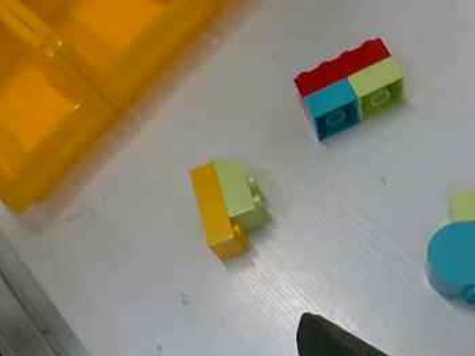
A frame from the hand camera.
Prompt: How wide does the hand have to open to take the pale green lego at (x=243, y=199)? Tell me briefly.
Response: Just about 2.4 cm.

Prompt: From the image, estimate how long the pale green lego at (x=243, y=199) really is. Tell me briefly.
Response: It comes to about 5.1 cm.

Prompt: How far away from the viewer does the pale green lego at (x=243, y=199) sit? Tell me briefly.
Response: The depth is 36.7 cm.

